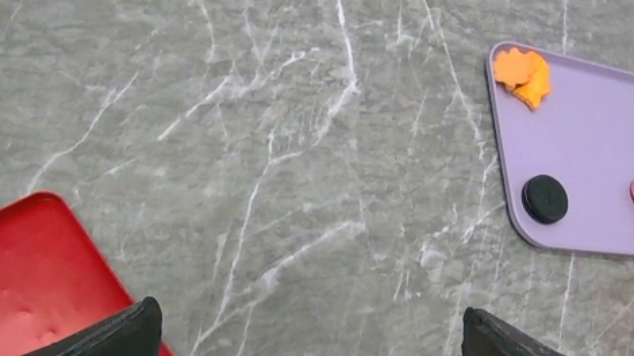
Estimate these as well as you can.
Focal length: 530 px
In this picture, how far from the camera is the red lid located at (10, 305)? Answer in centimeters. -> The red lid located at (10, 305) has a depth from the camera of 31.8 cm.
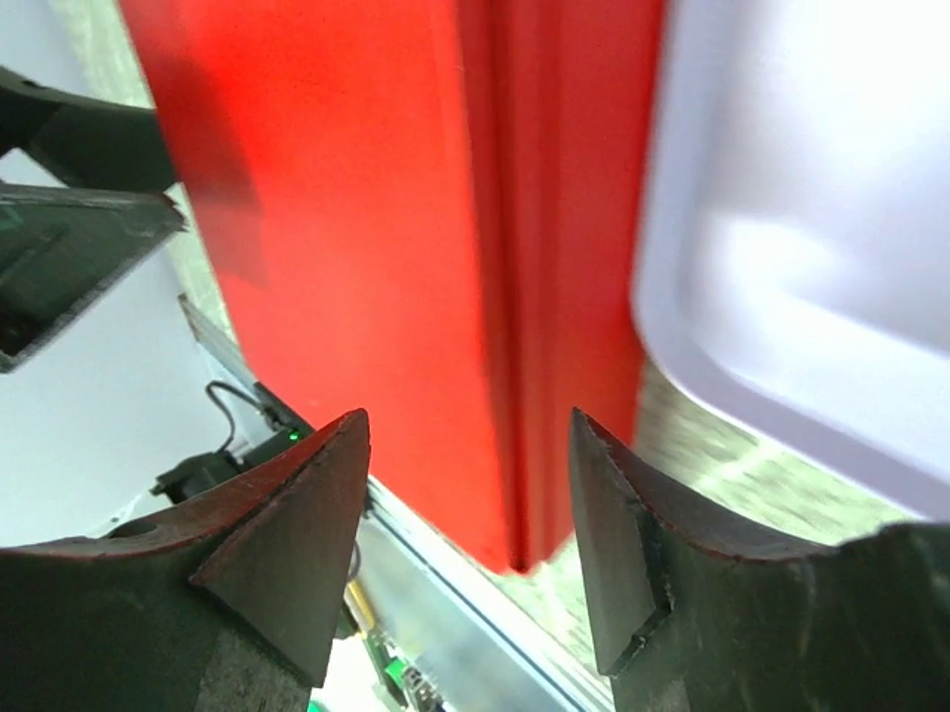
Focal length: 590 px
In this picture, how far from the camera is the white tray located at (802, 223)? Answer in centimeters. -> The white tray located at (802, 223) has a depth from the camera of 14.4 cm.
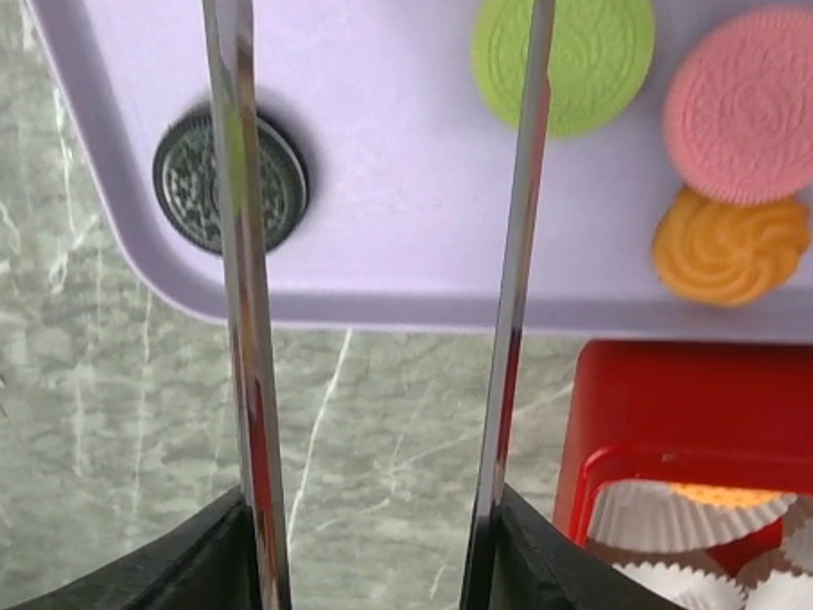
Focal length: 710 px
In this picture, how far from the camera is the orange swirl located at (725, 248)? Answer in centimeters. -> The orange swirl located at (725, 248) has a depth from the camera of 19.4 cm.
